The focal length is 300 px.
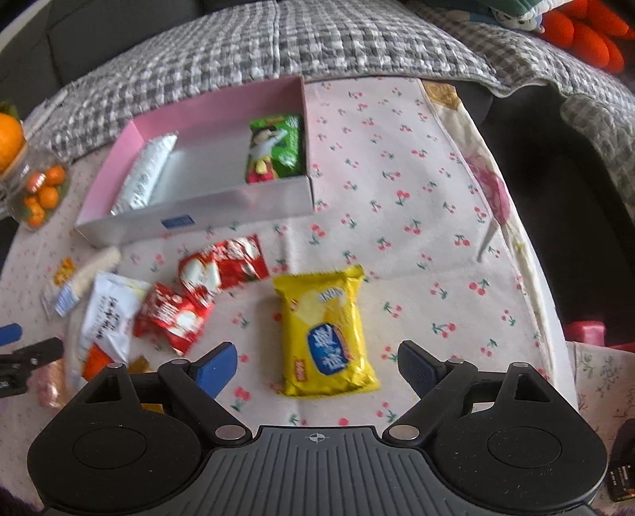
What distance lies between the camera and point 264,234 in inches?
9.79

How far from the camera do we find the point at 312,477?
0.045m

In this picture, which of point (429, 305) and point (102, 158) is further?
point (102, 158)

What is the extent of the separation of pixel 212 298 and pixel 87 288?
0.525 feet

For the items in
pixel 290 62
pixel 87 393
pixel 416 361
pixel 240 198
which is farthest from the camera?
pixel 290 62

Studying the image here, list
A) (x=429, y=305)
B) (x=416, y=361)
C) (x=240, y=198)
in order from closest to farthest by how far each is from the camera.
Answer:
(x=416, y=361) < (x=429, y=305) < (x=240, y=198)

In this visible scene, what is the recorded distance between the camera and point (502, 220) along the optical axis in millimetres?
231

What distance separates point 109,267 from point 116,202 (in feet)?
0.227

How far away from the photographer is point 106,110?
33.2cm

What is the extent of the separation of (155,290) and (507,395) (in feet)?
0.756

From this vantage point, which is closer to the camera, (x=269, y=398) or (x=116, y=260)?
(x=269, y=398)

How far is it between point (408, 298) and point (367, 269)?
3.8cm

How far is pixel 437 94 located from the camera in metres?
0.324

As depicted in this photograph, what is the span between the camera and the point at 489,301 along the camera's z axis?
20.0 centimetres

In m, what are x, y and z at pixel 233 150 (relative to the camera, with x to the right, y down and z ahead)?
(-0.097, -0.141, 0.308)

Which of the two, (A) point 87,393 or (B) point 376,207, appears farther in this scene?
(B) point 376,207

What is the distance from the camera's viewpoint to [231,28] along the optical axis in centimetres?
39.5

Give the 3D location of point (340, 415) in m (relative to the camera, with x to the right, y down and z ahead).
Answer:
(0.014, 0.093, 0.178)

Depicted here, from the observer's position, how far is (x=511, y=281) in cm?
20.4

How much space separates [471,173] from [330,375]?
0.784 ft

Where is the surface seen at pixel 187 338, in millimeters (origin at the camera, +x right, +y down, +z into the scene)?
(-97, 48, 202)

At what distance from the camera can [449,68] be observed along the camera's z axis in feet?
1.035

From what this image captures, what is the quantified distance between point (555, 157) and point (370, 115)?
38.0 cm
